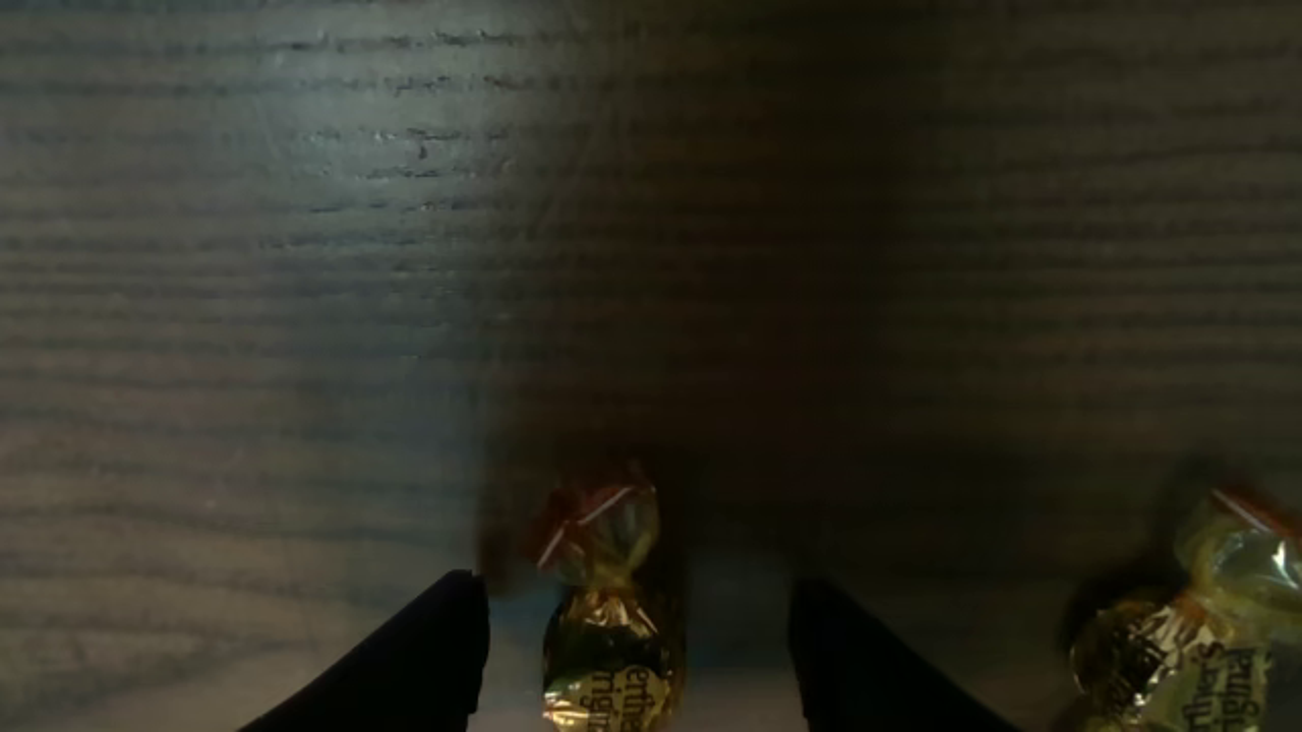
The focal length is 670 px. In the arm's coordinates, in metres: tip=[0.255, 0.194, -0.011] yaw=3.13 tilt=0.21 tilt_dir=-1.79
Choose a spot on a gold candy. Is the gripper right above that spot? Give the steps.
Gold candy: at (607, 598)
Spot straight below the gripper: (654, 570)
Offset right in the image ≈ -0.006 m
Offset up in the image ≈ 0.003 m
Image right, in the arm's axes = (cos(yaw), sin(yaw)) = (cos(3.13), sin(3.13)) = (-1.000, 0.012)
Image up, in the arm's axes = (-sin(yaw), cos(yaw)) = (-0.012, -1.000)
Move = offset right * image right + offset up * image up = -0.006 * (-1.000, 0.012) + 0.003 * (-0.012, -1.000) = (0.006, -0.003) m
Goal = tip + move = (0.255, 0.194) + (0.006, -0.003) = (0.261, 0.191) m
Distance to move = sqrt(0.006^2 + (-0.003)^2) = 0.007 m
Lined up (within 0.02 m)? 0.007 < 0.02, so yes
